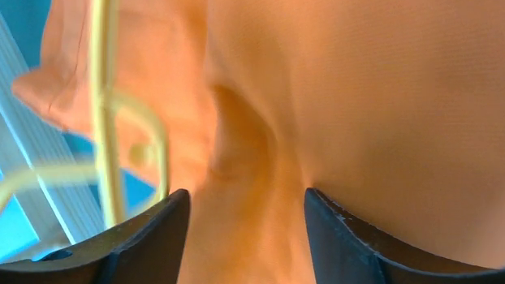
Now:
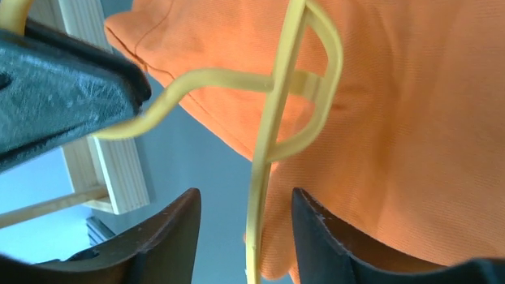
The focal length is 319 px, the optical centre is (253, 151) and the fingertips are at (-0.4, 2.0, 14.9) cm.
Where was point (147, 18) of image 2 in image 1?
[56, 75]
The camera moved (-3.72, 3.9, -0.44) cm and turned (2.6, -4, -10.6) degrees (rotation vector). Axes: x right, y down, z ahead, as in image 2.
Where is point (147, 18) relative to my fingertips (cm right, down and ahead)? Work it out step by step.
In image 1: (56, 75)
Lens distortion: small
Corrected for the turn = (56, 75) rotated by (-2.6, 4, 10.6) degrees = (102, 61)
Disparity in x = 102 − 147 = -45 px
Pixels from centre = 102 − 253 = -151 px
Depth = (focal length × move right − pixels from centre × move ahead) / disparity = (319 × (-3.72) − (-151) × (-0.44)) / (-45) = (-1186.68 − 66.44) / (-45) = -1253.12 / (-45) = 27.8 cm
Right of the camera ≈ -9.3 cm
Down from the camera ≈ -11.7 cm
From the fingertips = (right, down, depth) − fingertips = (-9.3, -11.7, 27.8) − (-0.4, 2.0, 14.9) = (-8.9, -13.7, 12.9) cm
If I closed now, would that point be between the fingertips? no
